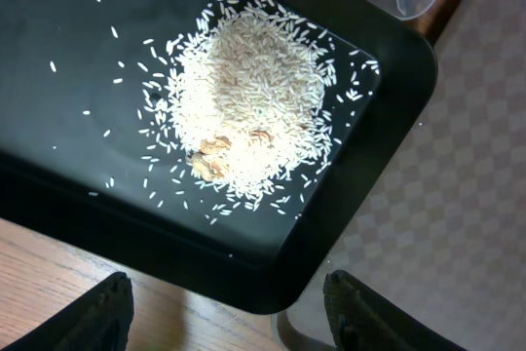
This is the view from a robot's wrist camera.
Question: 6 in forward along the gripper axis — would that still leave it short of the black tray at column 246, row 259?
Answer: Nope.

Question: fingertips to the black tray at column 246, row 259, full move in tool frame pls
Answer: The gripper should go 1.6 cm right, 8.9 cm down and 11.6 cm forward.

